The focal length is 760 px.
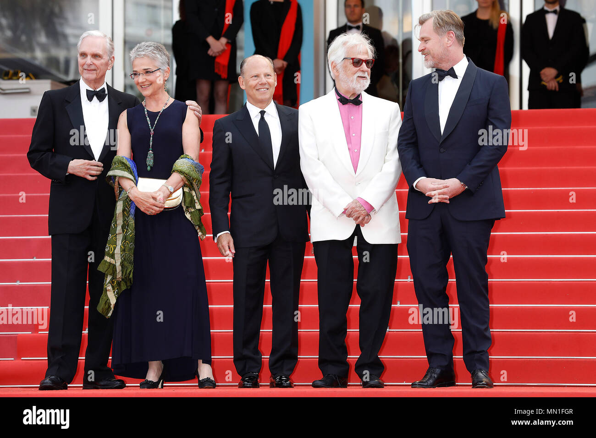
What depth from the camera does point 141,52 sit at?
415 centimetres

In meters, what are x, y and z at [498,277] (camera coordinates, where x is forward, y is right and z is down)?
(5.58, 1.47, 0.43)

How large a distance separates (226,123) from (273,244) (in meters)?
0.75

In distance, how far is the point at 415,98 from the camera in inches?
165

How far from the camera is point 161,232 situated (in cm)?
421

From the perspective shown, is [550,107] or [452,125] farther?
[550,107]

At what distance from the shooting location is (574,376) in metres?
4.75

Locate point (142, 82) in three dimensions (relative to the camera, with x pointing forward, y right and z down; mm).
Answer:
(4172, -852, -747)

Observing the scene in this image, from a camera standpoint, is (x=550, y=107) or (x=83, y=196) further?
(x=550, y=107)

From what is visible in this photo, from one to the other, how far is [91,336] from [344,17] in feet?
24.0

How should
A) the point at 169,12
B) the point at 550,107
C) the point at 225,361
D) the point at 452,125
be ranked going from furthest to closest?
the point at 169,12, the point at 550,107, the point at 225,361, the point at 452,125

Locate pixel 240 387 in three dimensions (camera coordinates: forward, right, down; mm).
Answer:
(4043, -305, 896)

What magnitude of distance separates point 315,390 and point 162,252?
3.76 feet

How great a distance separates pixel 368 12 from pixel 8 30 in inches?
254

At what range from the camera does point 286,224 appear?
4238 mm

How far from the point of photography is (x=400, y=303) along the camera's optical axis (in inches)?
214

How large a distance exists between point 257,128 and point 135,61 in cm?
77

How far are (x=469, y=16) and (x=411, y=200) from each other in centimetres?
565

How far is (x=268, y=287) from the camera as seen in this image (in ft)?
18.0

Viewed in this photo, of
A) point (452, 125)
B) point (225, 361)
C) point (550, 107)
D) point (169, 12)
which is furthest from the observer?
point (169, 12)

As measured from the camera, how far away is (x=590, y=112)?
774 centimetres

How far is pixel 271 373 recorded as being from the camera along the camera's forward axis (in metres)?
4.17

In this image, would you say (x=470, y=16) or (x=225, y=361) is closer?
(x=225, y=361)
